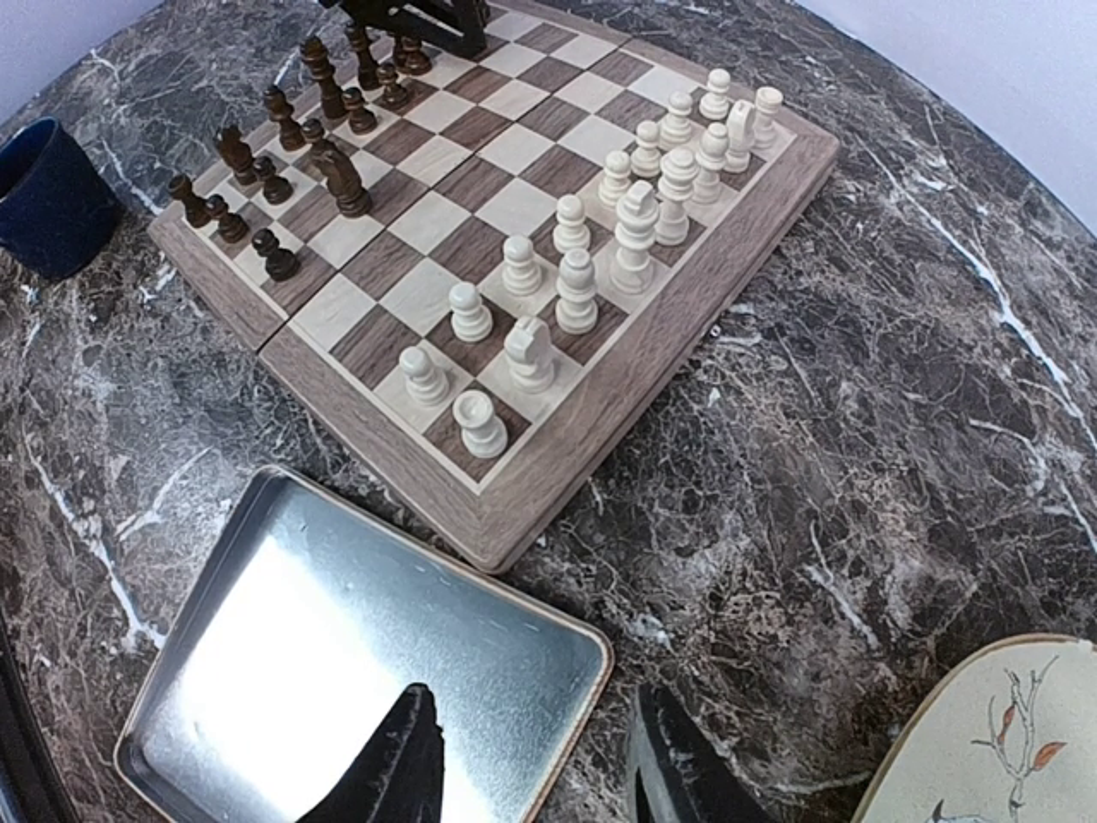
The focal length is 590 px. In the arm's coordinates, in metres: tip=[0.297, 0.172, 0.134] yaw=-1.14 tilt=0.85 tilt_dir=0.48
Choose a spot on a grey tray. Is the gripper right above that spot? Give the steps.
Grey tray: pixel (317, 609)
Going straight down, the gripper lands at: (553, 679)
Offset right in the image ≈ -0.097 m
Offset up in the image ≈ 0.025 m
Image right, in the arm's axes = (cos(yaw), sin(yaw)) = (cos(-1.14), sin(-1.14)) = (0.418, -0.909)
Image up, in the arm's axes = (-sin(yaw), cos(yaw)) = (0.909, 0.418)
Move = offset right · image right + offset up · image up = -0.097 · (0.418, -0.909) + 0.025 · (0.909, 0.418) = (-0.018, 0.099) m
New position = tip + move = (0.297, 0.172) + (-0.018, 0.099) = (0.279, 0.271) m
Length of the move = √((-0.018)² + 0.099²) = 0.101 m
Lined up (within 0.02 m)? 0.101 ≥ 0.02, so no
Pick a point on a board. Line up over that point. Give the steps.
Board: pixel (508, 129)
Going straight down, the gripper lands at: (553, 679)
Offset right in the image ≈ -0.018 m
Offset up in the image ≈ 0.259 m
Image right, in the arm's axes = (cos(yaw), sin(yaw)) = (cos(-1.14), sin(-1.14)) = (0.418, -0.909)
Image up, in the arm's axes = (-sin(yaw), cos(yaw)) = (0.909, 0.418)
Move = offset right · image right + offset up · image up = -0.018 · (0.418, -0.909) + 0.259 · (0.909, 0.418) = (0.228, 0.125) m
New position = tip + move = (0.297, 0.172) + (0.228, 0.125) = (0.525, 0.297) m
Length of the move = √(0.228² + 0.125²) = 0.260 m
Lined up before the move (within 0.02 m)? 0.260 ≥ 0.02, so no
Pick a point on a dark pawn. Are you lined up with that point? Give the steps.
Dark pawn: pixel (283, 264)
Going straight down, the gripper lands at: (553, 679)
Offset right in the image ≈ -0.123 m
Offset up in the image ≈ 0.174 m
Image right, in the arm's axes = (cos(yaw), sin(yaw)) = (cos(-1.14), sin(-1.14)) = (0.418, -0.909)
Image up, in the arm's axes = (-sin(yaw), cos(yaw)) = (0.909, 0.418)
Move = offset right · image right + offset up · image up = -0.123 · (0.418, -0.909) + 0.174 · (0.909, 0.418) = (0.107, 0.185) m
New position = tip + move = (0.297, 0.172) + (0.107, 0.185) = (0.404, 0.357) m
Length of the move = √(0.107² + 0.185²) = 0.214 m
Lined up (within 0.02 m)? 0.214 ≥ 0.02, so no
